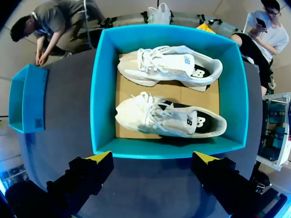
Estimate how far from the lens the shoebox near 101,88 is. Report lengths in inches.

9.4 in

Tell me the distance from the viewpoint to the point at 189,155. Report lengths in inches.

7.7 in

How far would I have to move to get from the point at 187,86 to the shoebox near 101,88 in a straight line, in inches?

9.8 in

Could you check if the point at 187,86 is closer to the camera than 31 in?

Yes

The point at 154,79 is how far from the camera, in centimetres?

28.2 cm

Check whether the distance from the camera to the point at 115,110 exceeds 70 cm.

No

